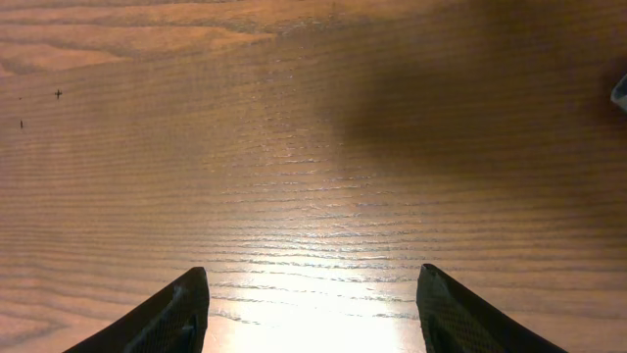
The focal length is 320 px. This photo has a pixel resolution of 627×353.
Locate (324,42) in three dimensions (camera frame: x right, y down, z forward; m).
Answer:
(0.008, -0.077, 0.183)

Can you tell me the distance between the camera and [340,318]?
0.183 meters

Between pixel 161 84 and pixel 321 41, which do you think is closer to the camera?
pixel 321 41

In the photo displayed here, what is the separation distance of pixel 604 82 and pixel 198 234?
236mm

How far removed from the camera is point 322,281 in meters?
0.185

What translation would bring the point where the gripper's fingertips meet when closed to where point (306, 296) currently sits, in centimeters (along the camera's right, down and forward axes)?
(-0.2, 3.7, 9.2)

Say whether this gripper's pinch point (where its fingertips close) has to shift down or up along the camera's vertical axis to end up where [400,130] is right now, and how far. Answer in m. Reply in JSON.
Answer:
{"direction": "up", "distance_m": 0.059}

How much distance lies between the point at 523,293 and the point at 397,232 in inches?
2.79

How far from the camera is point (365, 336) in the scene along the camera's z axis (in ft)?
0.592

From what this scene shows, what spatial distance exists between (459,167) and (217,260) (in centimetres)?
15.2

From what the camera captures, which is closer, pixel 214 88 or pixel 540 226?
pixel 540 226

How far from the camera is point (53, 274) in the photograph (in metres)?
0.222

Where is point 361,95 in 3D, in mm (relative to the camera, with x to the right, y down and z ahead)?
(28, -45, 180)

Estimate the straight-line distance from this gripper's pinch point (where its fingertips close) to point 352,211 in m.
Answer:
0.091

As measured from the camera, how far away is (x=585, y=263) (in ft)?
0.520

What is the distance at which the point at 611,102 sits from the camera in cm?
15.6

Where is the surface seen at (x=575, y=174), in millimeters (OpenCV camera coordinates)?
(134, -1, 159)

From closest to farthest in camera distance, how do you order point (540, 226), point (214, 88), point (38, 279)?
point (540, 226) < point (214, 88) < point (38, 279)

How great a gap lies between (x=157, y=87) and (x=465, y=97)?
7.34 inches

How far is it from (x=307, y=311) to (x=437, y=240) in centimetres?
8.5

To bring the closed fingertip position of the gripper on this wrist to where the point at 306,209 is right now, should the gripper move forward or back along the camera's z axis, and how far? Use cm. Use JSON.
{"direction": "forward", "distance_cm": 9.2}

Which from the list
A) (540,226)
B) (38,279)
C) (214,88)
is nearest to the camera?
(540,226)

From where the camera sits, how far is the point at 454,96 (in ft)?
0.558

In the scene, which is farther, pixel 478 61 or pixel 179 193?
pixel 179 193

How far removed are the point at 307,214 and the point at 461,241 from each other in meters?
0.086

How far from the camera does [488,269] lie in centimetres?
16.7

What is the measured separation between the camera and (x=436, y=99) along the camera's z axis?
0.172m
